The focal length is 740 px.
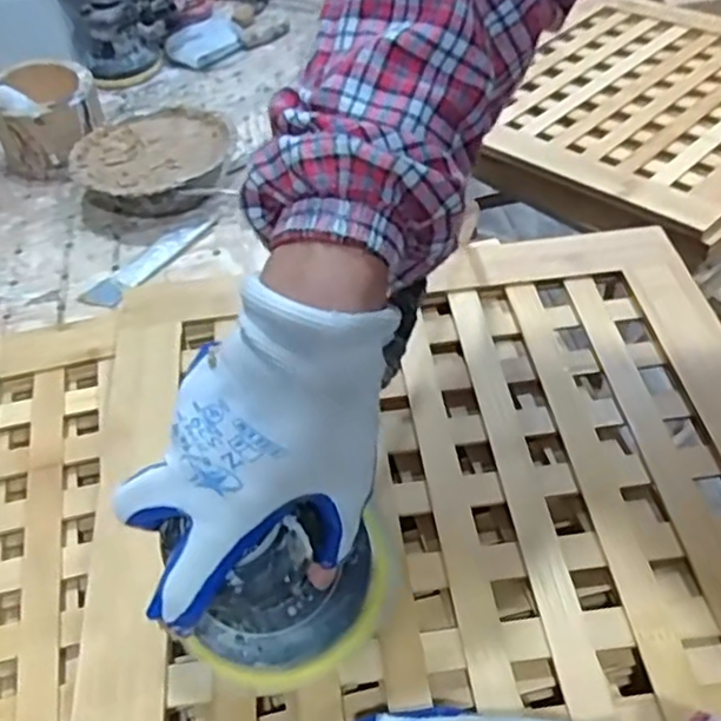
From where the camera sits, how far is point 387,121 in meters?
0.290

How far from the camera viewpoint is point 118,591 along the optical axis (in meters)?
0.391

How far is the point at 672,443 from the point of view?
0.447 m

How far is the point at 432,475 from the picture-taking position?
1.437 ft

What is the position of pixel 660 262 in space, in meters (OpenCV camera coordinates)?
(0.216, -0.069, 0.551)

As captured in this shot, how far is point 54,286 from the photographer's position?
0.725 metres

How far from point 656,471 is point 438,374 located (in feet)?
0.487

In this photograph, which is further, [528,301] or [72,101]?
[72,101]

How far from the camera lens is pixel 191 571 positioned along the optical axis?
0.291 metres

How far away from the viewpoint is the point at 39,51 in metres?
1.064

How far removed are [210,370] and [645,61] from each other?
88.3 centimetres

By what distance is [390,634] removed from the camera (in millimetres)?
374

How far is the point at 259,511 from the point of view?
0.946 ft

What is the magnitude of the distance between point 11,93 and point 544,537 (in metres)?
0.721

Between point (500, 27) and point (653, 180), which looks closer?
point (500, 27)

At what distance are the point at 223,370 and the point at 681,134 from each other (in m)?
0.734

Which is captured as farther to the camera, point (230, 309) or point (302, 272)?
point (230, 309)

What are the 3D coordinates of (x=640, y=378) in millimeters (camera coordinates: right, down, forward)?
(180, 14, 484)

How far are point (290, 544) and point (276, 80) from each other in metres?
0.821

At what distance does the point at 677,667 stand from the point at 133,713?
26.7cm

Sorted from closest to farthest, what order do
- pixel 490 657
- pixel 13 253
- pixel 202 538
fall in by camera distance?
pixel 202 538, pixel 490 657, pixel 13 253

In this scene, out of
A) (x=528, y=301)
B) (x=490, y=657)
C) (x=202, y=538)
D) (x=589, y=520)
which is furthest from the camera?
(x=528, y=301)

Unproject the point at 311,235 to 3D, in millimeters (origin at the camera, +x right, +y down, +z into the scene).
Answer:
(-19, -47, 291)
